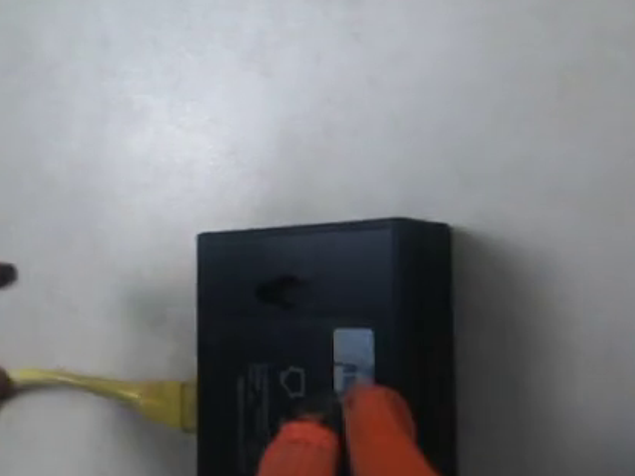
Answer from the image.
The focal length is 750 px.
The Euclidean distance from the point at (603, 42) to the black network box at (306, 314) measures eight centimetres.
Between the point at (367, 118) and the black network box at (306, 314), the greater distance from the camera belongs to the point at (367, 118).
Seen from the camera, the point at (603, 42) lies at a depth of fifteen centimetres.
